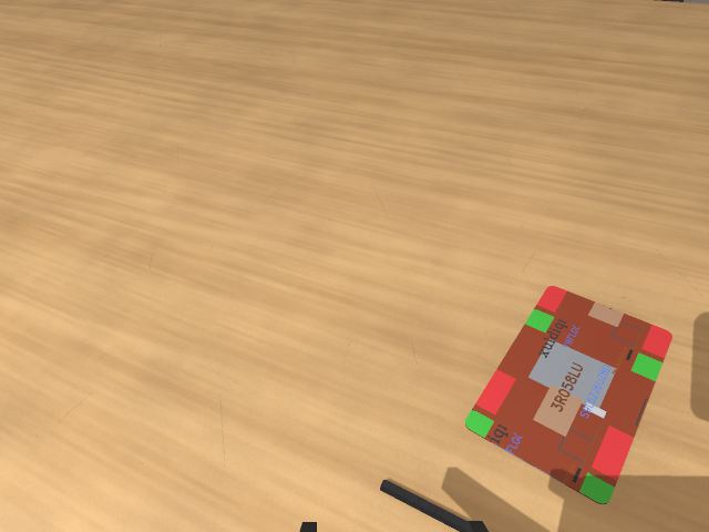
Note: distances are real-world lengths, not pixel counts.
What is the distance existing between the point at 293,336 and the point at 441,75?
10.31 inches

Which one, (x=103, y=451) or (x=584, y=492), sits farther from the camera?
(x=103, y=451)

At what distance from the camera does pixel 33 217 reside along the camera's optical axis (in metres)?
0.32

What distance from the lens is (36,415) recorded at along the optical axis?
0.22 metres

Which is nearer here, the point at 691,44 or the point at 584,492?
the point at 584,492

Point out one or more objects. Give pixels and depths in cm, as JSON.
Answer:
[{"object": "card", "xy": [573, 391], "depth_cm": 20.5}]

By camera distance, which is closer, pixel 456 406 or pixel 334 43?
pixel 456 406

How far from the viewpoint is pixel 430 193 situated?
0.30m

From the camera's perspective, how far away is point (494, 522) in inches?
6.87

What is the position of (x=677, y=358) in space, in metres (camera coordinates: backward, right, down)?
(-0.212, 0.132, 0.038)

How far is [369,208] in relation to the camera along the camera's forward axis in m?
0.30

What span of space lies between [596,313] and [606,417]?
5.1cm

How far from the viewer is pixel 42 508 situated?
0.19 metres

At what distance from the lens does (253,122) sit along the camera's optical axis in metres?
0.38

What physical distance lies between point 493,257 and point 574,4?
0.34 metres

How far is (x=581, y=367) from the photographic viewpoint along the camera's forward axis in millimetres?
212

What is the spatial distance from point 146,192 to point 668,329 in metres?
0.30

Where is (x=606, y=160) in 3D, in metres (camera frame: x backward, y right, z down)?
(-0.309, 0.150, -0.063)
